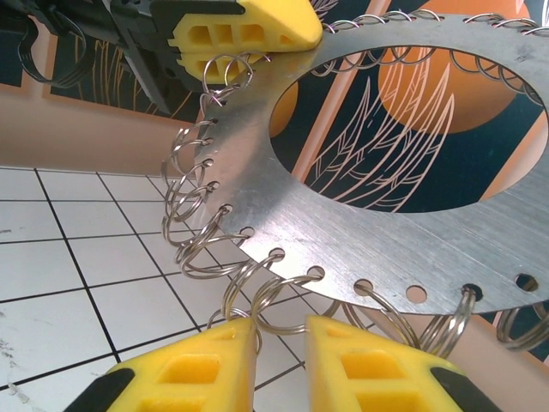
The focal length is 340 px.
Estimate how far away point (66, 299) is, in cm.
37.8
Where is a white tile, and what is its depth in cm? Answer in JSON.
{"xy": [141, 311], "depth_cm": 40.6}
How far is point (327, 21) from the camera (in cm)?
68.8
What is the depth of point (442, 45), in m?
0.13
